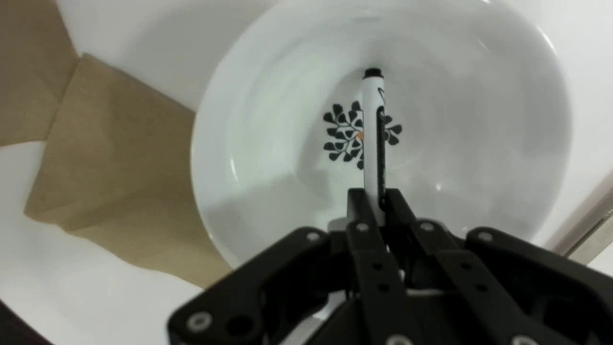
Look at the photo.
Operator: Does pixel (x=367, y=244) lie farther from the camera than the white bowl near (x=507, y=143)? (yes/no)
Robot: No
Operator: What's the distance to pixel (x=437, y=293) from the camera position? Use inches. Number only.
Robot: 3.8
Operator: How far into the scene is pixel (x=209, y=281), counting from the camera? Use inches. Number only.
Robot: 8.8
